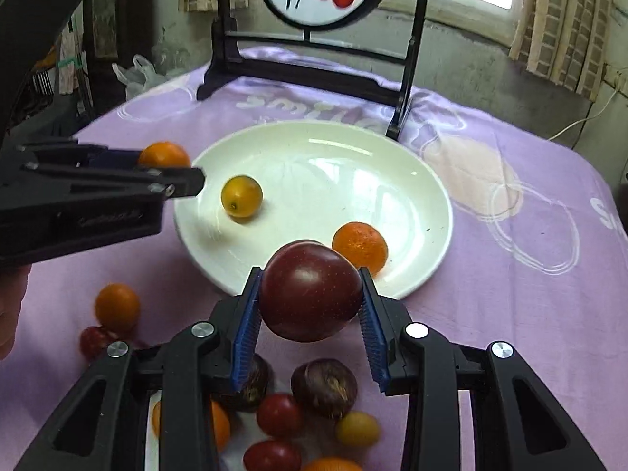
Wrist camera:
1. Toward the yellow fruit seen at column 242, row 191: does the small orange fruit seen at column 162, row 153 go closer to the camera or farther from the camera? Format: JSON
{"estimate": "farther"}
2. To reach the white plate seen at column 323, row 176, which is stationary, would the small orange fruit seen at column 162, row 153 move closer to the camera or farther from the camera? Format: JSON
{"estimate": "farther"}
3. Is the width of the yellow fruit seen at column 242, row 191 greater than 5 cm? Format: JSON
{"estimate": false}
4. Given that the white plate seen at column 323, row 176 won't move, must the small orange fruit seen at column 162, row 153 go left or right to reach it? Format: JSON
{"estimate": "right"}
